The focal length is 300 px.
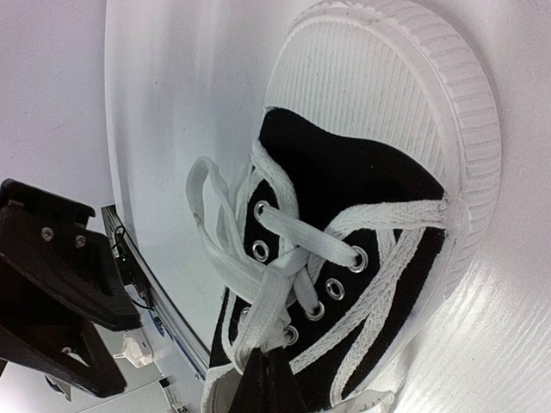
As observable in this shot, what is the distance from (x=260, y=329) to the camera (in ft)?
0.32

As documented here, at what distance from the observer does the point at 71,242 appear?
13.3 cm

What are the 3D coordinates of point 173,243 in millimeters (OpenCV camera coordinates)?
(-123, 47, 366)

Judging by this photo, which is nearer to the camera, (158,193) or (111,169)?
(158,193)

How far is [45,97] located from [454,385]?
2.370 ft

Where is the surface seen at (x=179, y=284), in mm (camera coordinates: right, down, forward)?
(-126, 108, 394)

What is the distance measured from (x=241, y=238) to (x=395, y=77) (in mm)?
87

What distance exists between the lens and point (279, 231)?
0.10m

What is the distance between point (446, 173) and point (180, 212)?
11.23 inches

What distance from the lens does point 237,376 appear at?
0.456 feet

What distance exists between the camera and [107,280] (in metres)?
0.12

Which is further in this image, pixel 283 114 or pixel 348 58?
pixel 283 114

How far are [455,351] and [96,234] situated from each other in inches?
7.72

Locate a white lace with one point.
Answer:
[277,293]

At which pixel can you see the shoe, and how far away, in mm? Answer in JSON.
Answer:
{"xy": [344, 172], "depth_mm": 90}

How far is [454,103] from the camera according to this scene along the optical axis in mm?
64

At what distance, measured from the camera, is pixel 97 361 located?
11.4 centimetres

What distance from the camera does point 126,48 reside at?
36.3cm

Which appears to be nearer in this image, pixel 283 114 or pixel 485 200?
pixel 485 200
